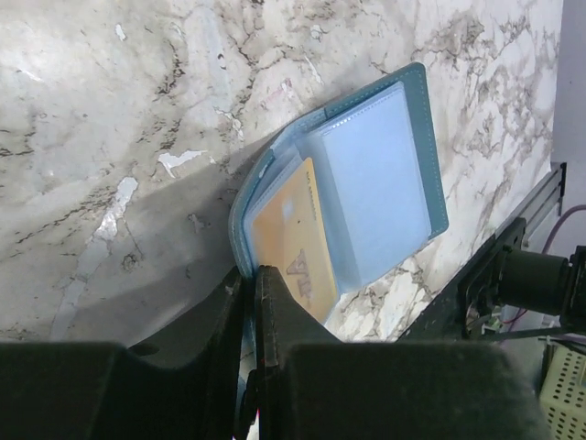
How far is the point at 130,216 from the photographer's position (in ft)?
0.43

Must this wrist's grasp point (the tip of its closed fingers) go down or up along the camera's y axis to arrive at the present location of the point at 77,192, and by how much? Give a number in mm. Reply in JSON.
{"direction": "up", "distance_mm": 29}

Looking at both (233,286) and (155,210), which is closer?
(233,286)

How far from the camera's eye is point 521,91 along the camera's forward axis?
454 mm

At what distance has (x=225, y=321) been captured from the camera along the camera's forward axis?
90mm

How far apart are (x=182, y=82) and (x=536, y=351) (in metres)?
0.79

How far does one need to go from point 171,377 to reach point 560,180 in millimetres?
751

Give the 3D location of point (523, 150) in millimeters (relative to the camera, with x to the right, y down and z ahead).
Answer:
(277, -83, 492)

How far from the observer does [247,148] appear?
0.550 ft

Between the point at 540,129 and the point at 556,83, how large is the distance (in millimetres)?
85

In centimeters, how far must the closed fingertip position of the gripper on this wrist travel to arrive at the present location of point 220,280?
2.3

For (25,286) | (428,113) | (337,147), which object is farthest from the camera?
(428,113)

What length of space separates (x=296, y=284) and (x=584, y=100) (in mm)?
627

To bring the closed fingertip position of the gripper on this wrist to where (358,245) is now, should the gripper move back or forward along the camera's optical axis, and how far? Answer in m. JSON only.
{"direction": "forward", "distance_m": 0.064}

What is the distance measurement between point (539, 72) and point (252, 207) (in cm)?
50.6

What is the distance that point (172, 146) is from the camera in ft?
0.46

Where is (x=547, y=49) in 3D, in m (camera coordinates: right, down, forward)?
(0.317, -0.213, 0.513)

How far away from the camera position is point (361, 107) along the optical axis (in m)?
0.19

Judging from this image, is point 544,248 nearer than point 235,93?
No

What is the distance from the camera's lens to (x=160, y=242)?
14.2 centimetres

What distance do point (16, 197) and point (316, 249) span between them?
4.94 inches

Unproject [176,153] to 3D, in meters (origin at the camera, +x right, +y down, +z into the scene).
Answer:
(-0.043, -0.024, 0.143)

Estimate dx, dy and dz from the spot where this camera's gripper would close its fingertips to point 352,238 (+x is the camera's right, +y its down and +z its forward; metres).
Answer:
(0.046, -0.011, 0.060)

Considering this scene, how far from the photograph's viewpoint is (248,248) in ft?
0.46

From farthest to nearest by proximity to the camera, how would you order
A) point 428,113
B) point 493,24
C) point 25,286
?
point 493,24, point 428,113, point 25,286

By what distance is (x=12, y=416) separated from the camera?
0.094 ft

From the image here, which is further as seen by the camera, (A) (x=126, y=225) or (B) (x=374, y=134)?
(B) (x=374, y=134)
